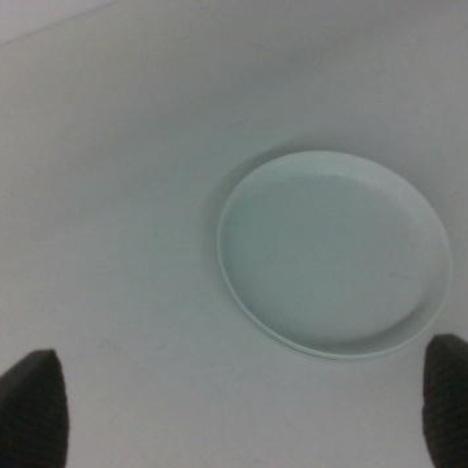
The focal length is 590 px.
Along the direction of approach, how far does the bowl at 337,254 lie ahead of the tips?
351 millimetres.
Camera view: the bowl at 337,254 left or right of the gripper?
Right.
